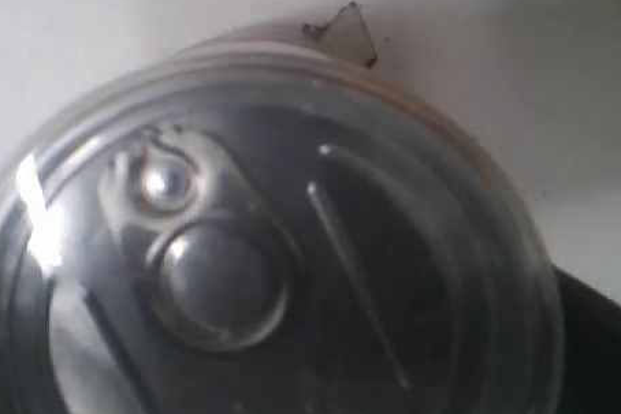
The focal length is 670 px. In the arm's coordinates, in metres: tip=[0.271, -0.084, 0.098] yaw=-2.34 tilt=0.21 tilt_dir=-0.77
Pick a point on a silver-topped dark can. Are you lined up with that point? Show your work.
Silver-topped dark can: at (252, 293)
Spot straight below the gripper: (257, 316)
Offset right in the image ≈ -0.001 m
Offset up in the image ≈ 0.018 m
Image right, in the arm's axes = (cos(yaw), sin(yaw)) = (cos(-2.34), sin(-2.34)) = (-0.696, -0.718)
Image up, in the arm's axes = (-sin(yaw), cos(yaw)) = (0.718, -0.696)
Move = offset right × image right + offset up × image up = -0.001 × (-0.696, -0.718) + 0.018 × (0.718, -0.696) = (0.014, -0.012) m
Target = tip + move = (0.271, -0.084) + (0.014, -0.012) = (0.285, -0.096) m
Distance to move = √(0.014² + (-0.012)²) = 0.018 m
Lined up (within 0.02 m)? 0.018 < 0.02, so yes
